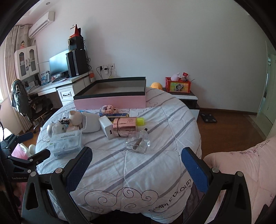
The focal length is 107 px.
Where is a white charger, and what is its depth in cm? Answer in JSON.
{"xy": [107, 126], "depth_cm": 23.2}
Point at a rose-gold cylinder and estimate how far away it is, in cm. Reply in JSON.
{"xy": [124, 127], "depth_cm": 23.1}
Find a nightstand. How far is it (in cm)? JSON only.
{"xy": [184, 98], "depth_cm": 117.5}
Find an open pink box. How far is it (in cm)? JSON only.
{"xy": [110, 102], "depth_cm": 35.8}
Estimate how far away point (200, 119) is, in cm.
145.4
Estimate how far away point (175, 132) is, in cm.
24.8
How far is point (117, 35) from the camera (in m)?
1.139
